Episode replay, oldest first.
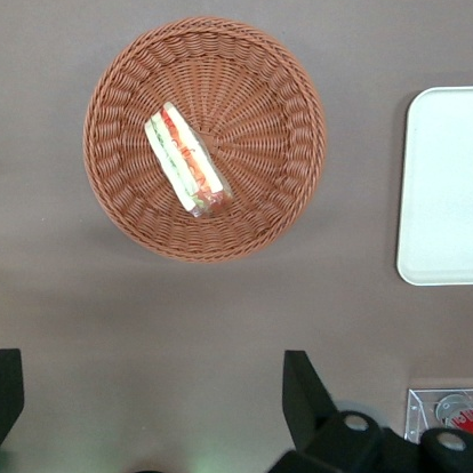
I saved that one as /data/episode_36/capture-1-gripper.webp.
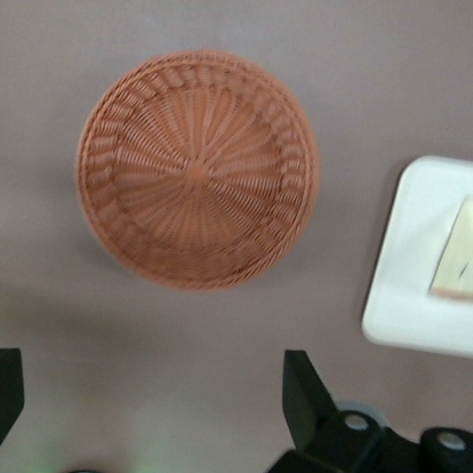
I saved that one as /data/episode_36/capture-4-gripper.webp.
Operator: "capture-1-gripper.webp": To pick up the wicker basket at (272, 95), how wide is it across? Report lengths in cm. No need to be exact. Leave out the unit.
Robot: 29
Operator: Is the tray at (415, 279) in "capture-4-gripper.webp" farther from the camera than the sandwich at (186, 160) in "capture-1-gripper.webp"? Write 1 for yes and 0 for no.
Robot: 1
